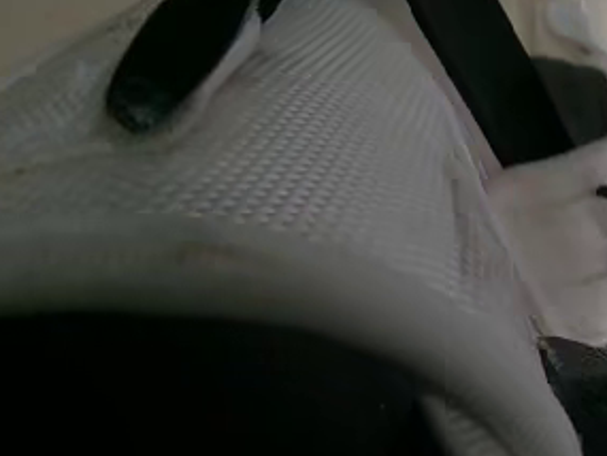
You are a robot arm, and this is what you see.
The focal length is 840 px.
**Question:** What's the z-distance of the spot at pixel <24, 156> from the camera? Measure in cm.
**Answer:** 7cm

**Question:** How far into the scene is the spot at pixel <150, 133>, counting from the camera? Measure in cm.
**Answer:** 7cm

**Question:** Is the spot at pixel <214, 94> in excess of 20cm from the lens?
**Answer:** no

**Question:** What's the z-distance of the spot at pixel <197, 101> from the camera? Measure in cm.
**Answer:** 7cm

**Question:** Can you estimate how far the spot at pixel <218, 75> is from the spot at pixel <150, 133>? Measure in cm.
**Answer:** 1cm

